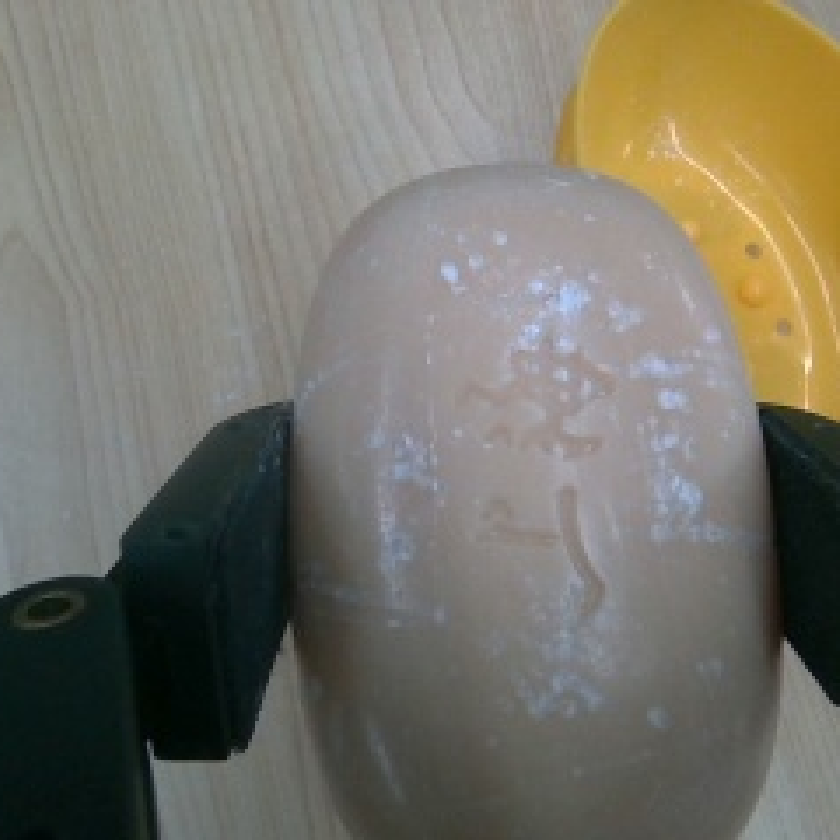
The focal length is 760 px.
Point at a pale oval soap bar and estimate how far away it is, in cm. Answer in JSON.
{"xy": [533, 551], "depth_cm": 6.9}
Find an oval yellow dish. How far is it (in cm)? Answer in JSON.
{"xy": [726, 113], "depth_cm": 18.6}
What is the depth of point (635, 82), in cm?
18.1
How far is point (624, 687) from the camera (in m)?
0.067
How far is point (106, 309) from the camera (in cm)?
19.4
